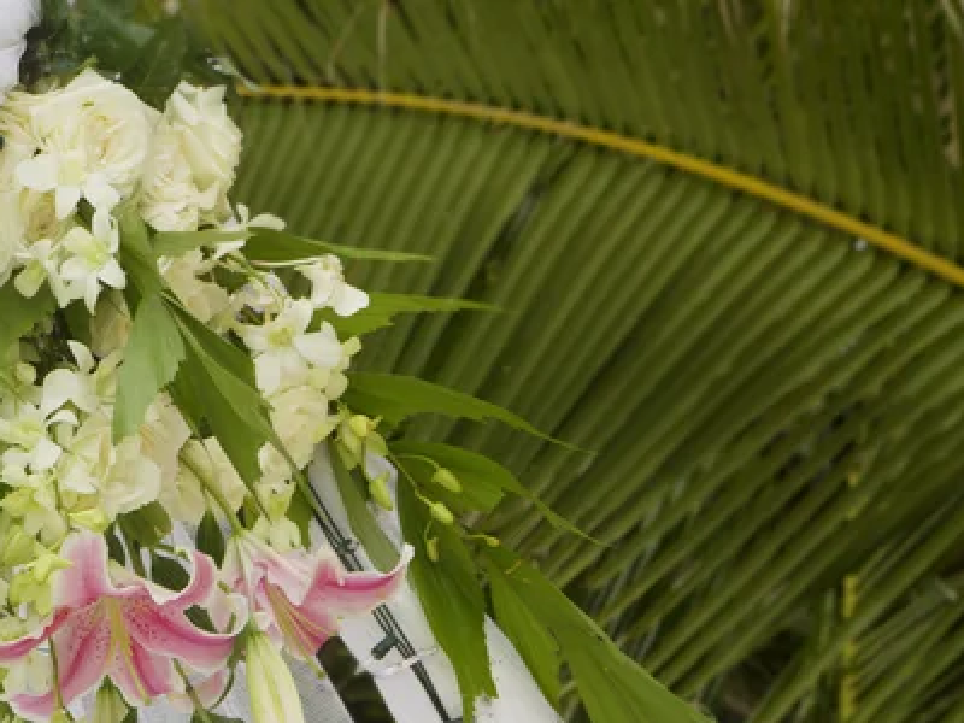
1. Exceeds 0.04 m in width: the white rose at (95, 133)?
Yes
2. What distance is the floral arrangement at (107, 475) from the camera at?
1.49 m
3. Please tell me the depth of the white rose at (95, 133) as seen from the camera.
1.52 m
